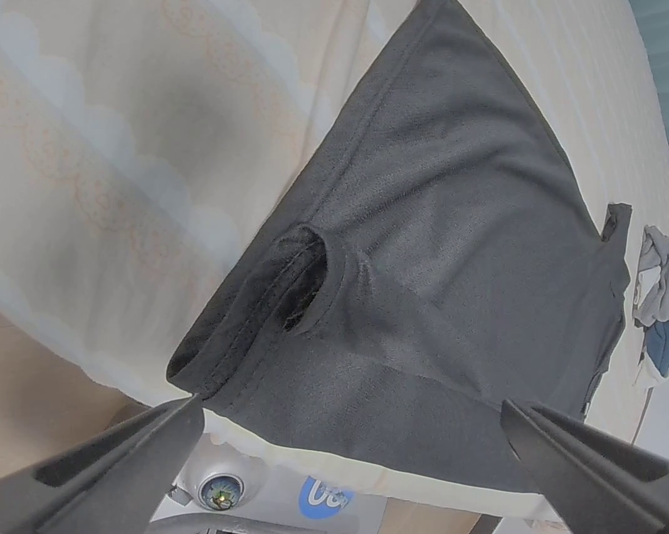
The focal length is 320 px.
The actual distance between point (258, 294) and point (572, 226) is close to 332 millimeters.
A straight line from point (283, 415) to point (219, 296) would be 67 millimeters long.
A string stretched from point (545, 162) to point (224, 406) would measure 302 millimeters.
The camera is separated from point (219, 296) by 132 millimeters.
